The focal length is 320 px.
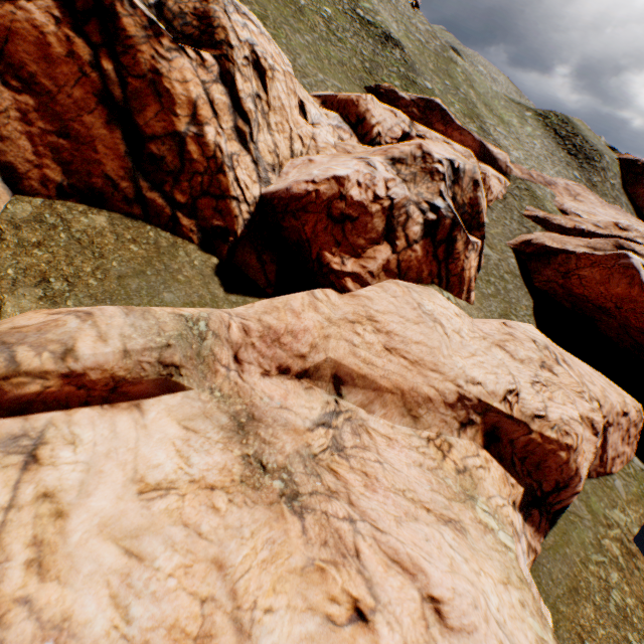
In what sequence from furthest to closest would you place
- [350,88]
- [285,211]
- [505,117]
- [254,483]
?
[505,117], [350,88], [285,211], [254,483]

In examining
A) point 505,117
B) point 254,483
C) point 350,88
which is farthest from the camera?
point 505,117

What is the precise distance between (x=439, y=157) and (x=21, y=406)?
68.8ft

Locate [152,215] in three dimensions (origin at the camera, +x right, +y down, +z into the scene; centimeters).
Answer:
(-733, -459, 1392)

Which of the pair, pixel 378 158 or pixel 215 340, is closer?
pixel 215 340

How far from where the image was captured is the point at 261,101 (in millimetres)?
16688

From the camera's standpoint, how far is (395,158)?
18.2m

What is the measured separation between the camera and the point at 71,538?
6.76 m

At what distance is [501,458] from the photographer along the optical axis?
1307 cm

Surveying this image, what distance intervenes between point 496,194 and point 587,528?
1127 inches

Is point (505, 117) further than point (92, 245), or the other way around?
point (505, 117)

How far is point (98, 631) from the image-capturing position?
18.9ft

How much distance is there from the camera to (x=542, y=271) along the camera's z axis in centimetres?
2658

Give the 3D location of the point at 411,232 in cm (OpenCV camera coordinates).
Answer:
(461, -461, 1666)

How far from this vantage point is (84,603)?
6.02m

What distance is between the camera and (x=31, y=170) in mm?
12383

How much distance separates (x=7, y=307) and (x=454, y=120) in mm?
38346

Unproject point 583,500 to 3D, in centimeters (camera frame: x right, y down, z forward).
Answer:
(1308, 894, 1612)

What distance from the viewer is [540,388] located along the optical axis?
14.5 metres

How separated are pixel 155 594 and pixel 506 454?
12.8 m

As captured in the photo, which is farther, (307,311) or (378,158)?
(378,158)

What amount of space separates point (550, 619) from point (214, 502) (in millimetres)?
13701

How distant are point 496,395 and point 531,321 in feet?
43.3
